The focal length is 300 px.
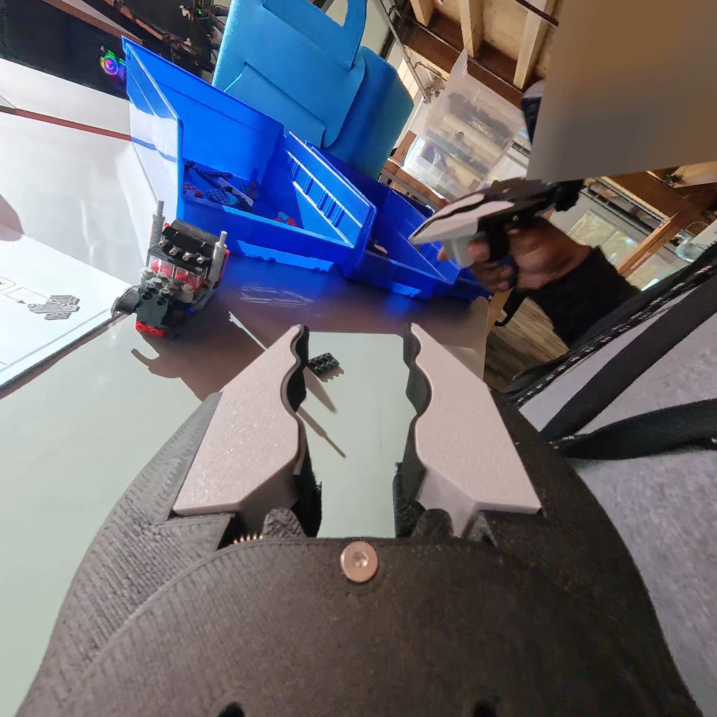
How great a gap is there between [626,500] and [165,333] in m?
0.283

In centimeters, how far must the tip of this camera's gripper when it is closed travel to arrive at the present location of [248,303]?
16.6

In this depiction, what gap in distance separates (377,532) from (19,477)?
168 mm

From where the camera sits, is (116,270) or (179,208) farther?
(179,208)

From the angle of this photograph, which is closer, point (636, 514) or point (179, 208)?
point (636, 514)

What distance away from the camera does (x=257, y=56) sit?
1.758ft

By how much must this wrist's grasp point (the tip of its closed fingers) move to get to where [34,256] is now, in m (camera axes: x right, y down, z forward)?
(-0.213, -0.050, 0.045)

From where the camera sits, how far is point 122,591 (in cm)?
5.0

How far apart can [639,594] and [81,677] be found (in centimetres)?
8.5

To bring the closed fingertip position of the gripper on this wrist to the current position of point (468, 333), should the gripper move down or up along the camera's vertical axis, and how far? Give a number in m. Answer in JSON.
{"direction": "up", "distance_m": 0.029}

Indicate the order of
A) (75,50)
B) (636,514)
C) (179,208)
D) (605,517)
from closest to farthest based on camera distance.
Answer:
(605,517) < (636,514) < (179,208) < (75,50)

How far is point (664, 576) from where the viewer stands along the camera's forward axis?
0.124 meters

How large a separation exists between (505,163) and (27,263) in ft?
19.230

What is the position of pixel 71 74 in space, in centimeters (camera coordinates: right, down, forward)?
(-218.4, -215.8, 228.9)

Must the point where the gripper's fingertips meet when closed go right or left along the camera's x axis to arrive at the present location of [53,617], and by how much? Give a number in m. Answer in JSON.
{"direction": "left", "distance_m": 0.102}

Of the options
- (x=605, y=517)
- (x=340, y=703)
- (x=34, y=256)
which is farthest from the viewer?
(x=34, y=256)

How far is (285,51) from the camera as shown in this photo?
52.0 centimetres

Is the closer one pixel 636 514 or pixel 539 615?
pixel 539 615

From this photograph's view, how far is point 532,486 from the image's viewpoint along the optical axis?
66 millimetres

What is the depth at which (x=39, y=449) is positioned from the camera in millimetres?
129

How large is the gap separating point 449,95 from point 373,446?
1.878 meters

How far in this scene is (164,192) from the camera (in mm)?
293

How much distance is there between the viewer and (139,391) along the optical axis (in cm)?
16.9

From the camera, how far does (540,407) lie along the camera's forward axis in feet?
0.786

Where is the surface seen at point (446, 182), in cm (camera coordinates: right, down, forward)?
(46.3, -92.4, 157.5)

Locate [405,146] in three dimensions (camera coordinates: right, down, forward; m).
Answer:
(0.437, -1.974, 2.803)

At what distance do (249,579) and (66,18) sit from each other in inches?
141.19
